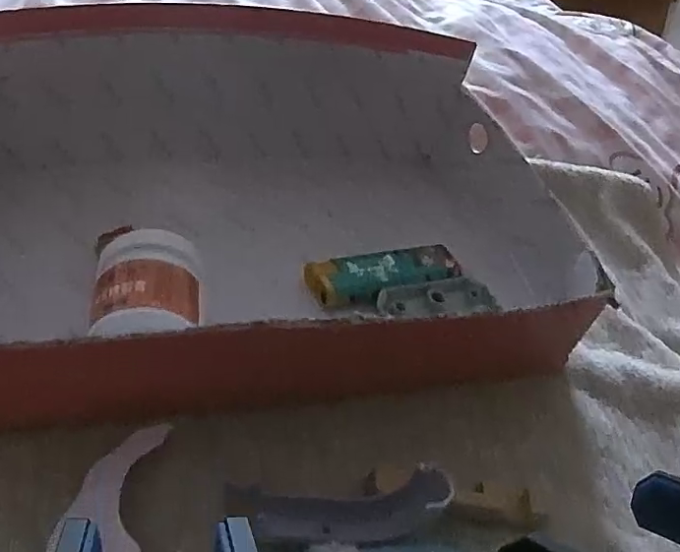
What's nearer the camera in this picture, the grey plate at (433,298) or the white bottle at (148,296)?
the white bottle
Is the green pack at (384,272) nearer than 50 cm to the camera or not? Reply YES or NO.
YES
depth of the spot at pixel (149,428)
19.2 cm
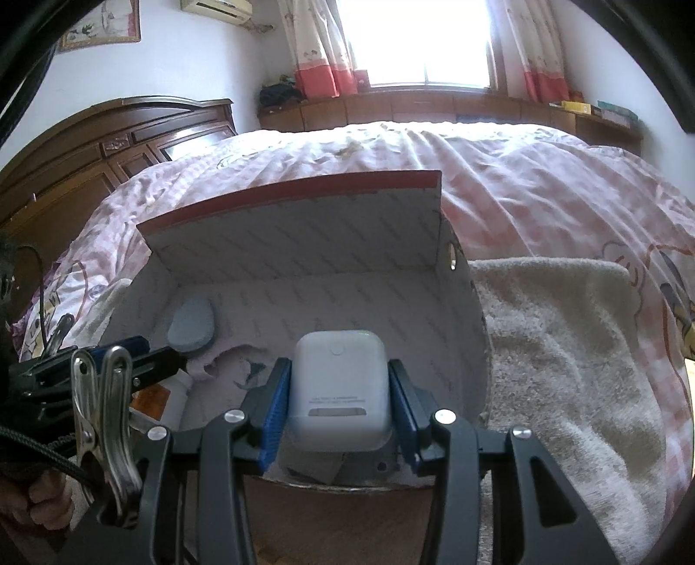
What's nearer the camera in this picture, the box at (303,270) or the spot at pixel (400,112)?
the box at (303,270)
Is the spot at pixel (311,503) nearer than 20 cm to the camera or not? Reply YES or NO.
YES
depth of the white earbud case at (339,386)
10.1 cm
